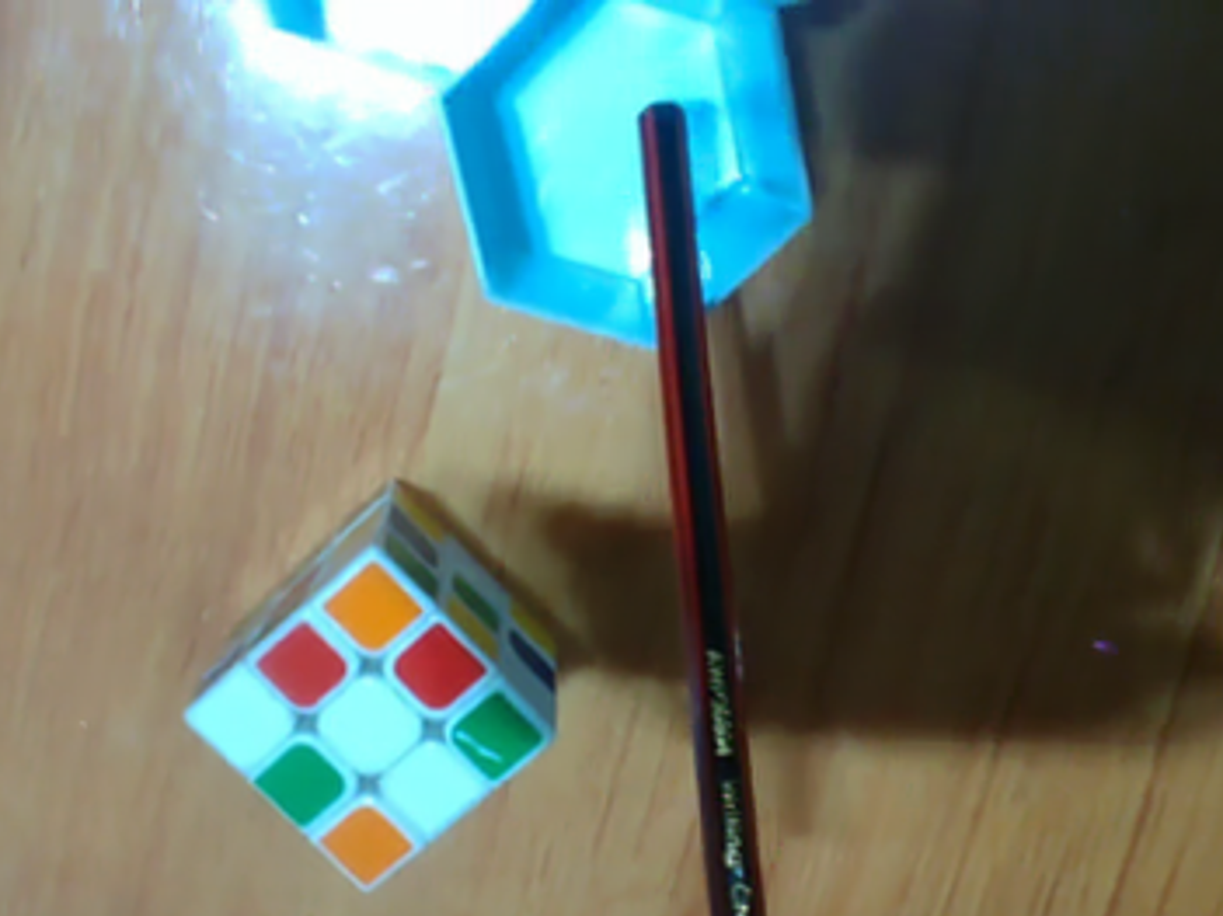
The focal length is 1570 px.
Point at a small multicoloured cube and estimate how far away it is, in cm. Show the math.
Position in the image: (374, 708)
Edges: (273, 803), (498, 585)
Size in the image = √((498 - 273)² + (803 - 585)²) = 313 px
Real size ≈ 6.9 cm
Distance from the camera = focal length × real size / size in the image = 1570 × 6.9 / 313 = 34.6 cm
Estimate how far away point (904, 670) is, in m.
0.369
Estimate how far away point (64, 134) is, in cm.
33.6
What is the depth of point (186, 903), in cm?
39.8
